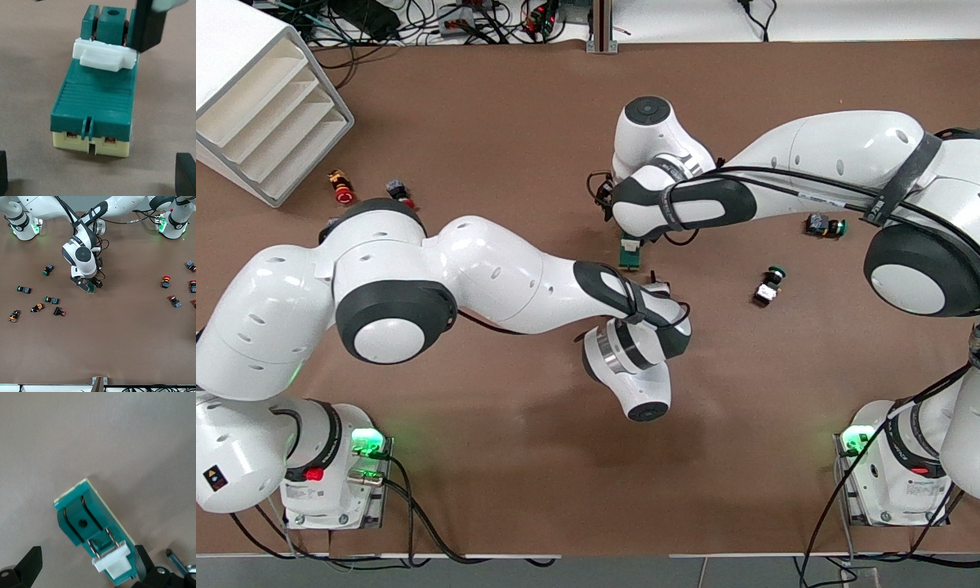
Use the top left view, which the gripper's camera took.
distance the switch located at (94, 103) to the white lever located at (107, 56) ... 2.8 centimeters
estimated depth of the switch located at (94, 103) ... 15.7 centimeters
the white lever located at (107, 56) real-world length ... 3.8 centimeters
